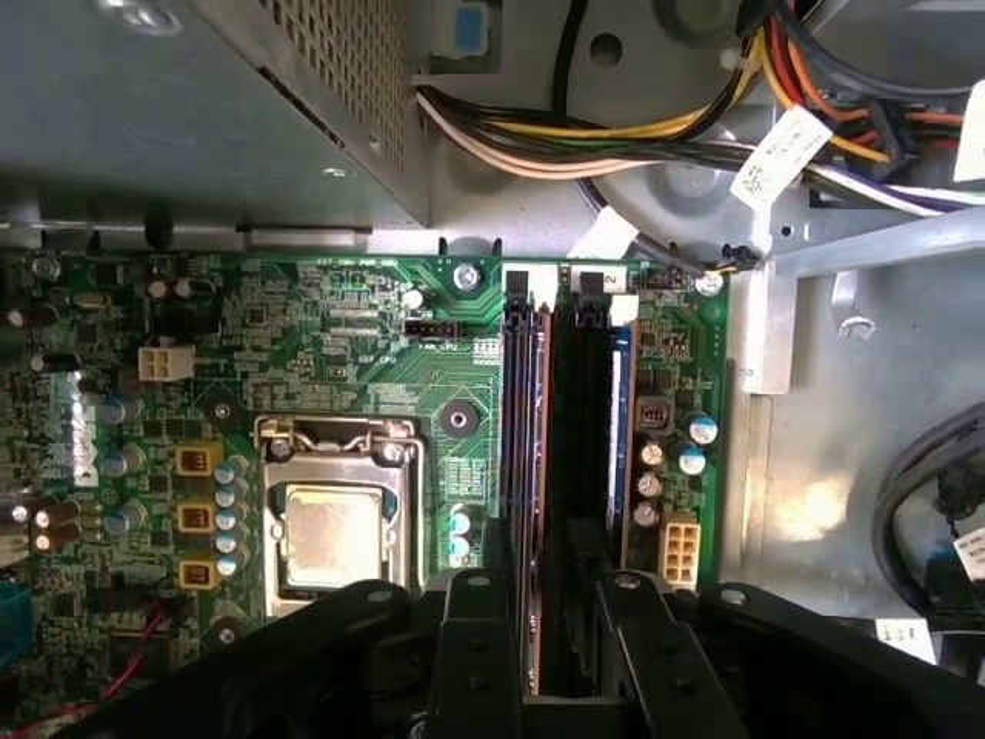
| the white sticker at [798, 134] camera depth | 5.9 inches |
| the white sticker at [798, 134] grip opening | 0.5 inches |
